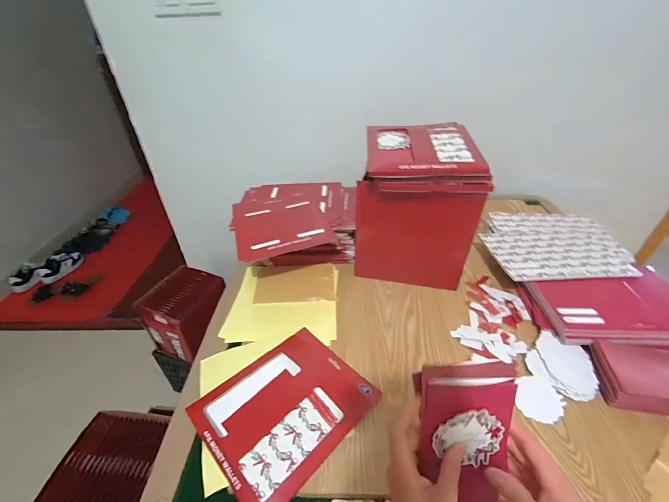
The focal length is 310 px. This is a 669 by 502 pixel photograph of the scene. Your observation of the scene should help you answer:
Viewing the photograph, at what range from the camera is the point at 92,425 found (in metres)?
0.627

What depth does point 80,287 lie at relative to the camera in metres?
1.469

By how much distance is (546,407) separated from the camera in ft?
1.515

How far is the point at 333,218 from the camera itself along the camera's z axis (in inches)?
27.06

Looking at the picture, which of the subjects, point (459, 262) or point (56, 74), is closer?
point (459, 262)

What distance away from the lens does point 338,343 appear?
0.561 meters

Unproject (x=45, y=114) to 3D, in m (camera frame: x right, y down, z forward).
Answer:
(-1.441, -0.682, 1.560)

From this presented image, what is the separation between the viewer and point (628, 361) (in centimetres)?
49.0

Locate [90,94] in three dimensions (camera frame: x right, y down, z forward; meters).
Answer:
(-1.402, -0.900, 1.799)

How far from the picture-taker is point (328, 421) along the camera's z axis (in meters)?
0.434

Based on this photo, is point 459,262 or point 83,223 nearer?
point 459,262

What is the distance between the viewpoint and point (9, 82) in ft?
4.701

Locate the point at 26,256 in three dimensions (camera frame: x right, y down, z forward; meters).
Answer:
(-1.261, 0.021, 1.278)

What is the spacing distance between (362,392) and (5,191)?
1673 millimetres

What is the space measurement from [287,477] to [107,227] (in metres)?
1.821

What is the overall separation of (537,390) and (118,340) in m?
1.817

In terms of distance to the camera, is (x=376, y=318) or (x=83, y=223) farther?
(x=83, y=223)

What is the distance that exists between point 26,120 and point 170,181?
1098mm

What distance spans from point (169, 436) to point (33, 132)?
1.784 meters

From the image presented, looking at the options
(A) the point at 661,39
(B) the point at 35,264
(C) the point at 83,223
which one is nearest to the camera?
(A) the point at 661,39

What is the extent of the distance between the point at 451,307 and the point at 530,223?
1.097ft

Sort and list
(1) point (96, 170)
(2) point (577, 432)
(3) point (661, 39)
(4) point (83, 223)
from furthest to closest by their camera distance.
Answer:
(1) point (96, 170) → (4) point (83, 223) → (3) point (661, 39) → (2) point (577, 432)

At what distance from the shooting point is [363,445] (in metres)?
0.430
